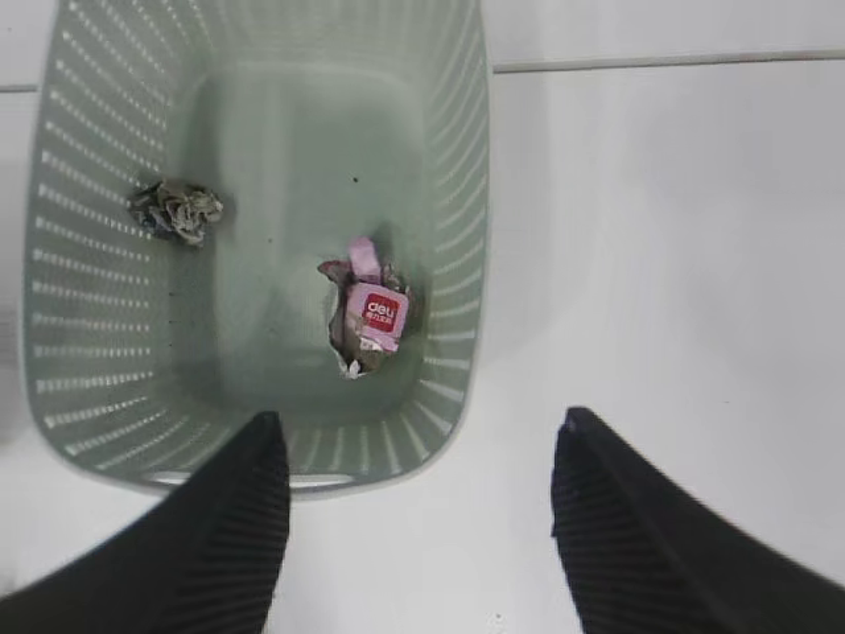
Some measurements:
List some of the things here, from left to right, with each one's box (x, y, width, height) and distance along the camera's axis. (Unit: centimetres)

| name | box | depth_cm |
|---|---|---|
| green plastic basket | [22, 0, 467, 493] | 31.4 |
| crumpled dark wrapper | [129, 178, 94, 70] | 28.0 |
| crumpled dark wrapper | [318, 260, 95, 120] | 28.3 |
| pink deli package | [347, 284, 62, 69] | 28.1 |

